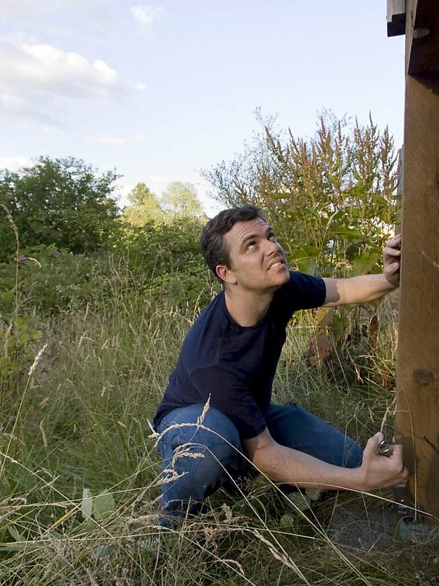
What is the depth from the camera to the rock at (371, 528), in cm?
214.3
